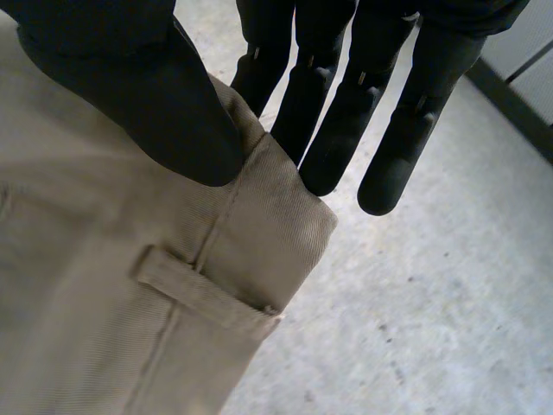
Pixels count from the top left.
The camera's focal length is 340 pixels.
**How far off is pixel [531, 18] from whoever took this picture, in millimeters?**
1008 millimeters

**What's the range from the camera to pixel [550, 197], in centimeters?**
101.0 centimeters

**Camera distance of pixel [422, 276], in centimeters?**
69.8 centimeters

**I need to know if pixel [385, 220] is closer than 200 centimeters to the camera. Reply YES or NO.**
YES

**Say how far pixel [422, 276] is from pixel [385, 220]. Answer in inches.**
5.3 inches

